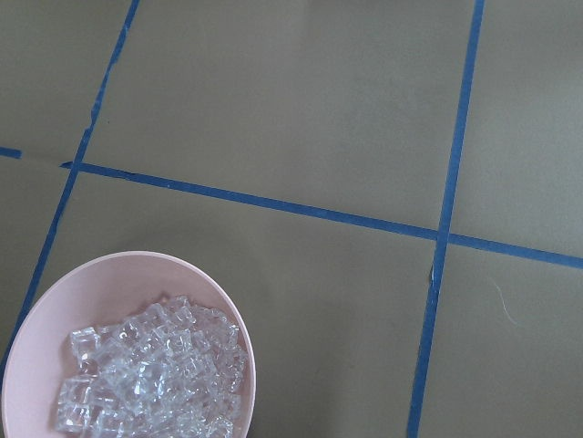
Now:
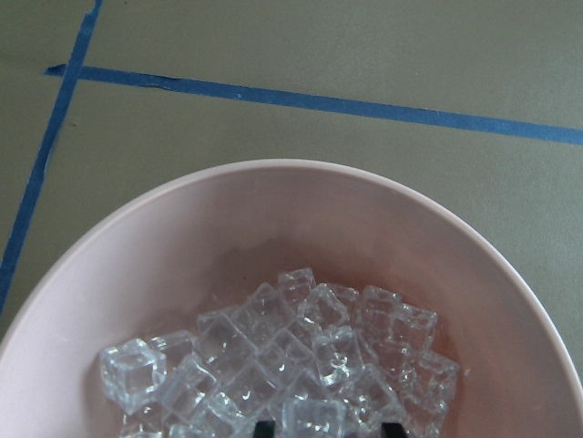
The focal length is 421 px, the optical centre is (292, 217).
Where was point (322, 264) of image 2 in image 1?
[189, 294]
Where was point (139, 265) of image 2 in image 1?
[86, 292]
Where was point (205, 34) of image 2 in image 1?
[153, 145]
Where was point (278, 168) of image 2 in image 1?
[142, 254]
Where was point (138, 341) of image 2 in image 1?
[91, 328]
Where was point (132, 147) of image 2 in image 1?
[105, 215]
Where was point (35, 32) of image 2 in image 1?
[56, 139]
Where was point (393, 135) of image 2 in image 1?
[254, 215]
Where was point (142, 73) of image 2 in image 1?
[115, 169]
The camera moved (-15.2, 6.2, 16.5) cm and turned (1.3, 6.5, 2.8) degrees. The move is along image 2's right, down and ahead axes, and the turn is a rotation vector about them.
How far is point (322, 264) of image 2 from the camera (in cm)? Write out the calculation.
Match in image 1: (189, 294)
Lens distortion: small
With the camera's turn undone = (189, 294) rotated by (-1.3, -6.5, -2.8) degrees = (140, 313)
Shift in x = 140 - 322 = -182 px
Pixels from centre = 140 - 292 = -152 px
Depth = (focal length · move right - pixels from centre · move ahead) / shift = (421 · (-15.2) - (-152) · 16.5) / (-182) = (-6399.2 - (-2508)) / (-182) = -3891.2 / (-182) = 21.4 cm
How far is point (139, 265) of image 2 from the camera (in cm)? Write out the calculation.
Match in image 1: (86, 292)
Lens distortion: small
With the camera's turn undone = (86, 292) rotated by (-1.3, -6.5, -2.8) degrees = (26, 319)
Shift in x = 26 - 139 = -113 px
Pixels from centre = 26 - 292 = -266 px
Depth = (focal length · move right - pixels from centre · move ahead) / shift = (421 · (-15.2) - (-266) · 16.5) / (-113) = (-6399.2 - (-4389)) / (-113) = -2010.2 / (-113) = 17.8 cm
